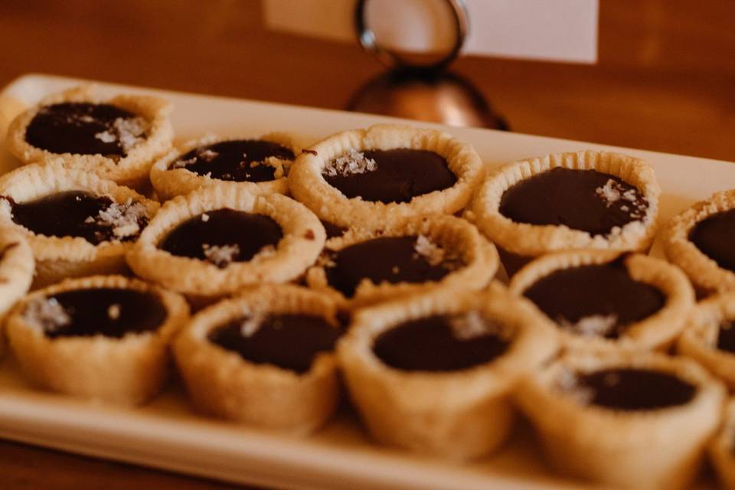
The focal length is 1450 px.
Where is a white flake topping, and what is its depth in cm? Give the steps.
Location: (591, 325)
Edges: (561, 327), (616, 324)
Apparent size = sqrt((616 - 561)^2 + (327 - 324)^2) = 55 px
Real size ≈ 1.3 cm
Depth = focal length * real size / apparent size = 1450 * 1.3 / 55 = 34.3 cm
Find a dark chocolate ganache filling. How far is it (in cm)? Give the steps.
Location: (573, 201)
Edges: (501, 198), (647, 203)
Apparent size = sqrt((647 - 501)^2 + (203 - 198)^2) = 146 px
Real size ≈ 4.0 cm
Depth = focal length * real size / apparent size = 1450 * 4.0 / 146 = 39.7 cm
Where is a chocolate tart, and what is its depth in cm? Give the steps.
Location: (443, 368)
Edges: (350, 393), (555, 336)
Apparent size = sqrt((555 - 350)^2 + (393 - 336)^2) = 213 px
Real size ≈ 4.9 cm
Depth = focal length * real size / apparent size = 1450 * 4.9 / 213 = 33.4 cm
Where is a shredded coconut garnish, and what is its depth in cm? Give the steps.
Location: (121, 217)
Edges: (85, 222), (147, 214)
Apparent size = sqrt((147 - 85)^2 + (222 - 214)^2) = 63 px
Real size ≈ 1.7 cm
Depth = focal length * real size / apparent size = 1450 * 1.7 / 63 = 39.1 cm
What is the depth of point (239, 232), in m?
0.39
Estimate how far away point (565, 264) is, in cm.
36.9
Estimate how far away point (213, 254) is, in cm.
37.7
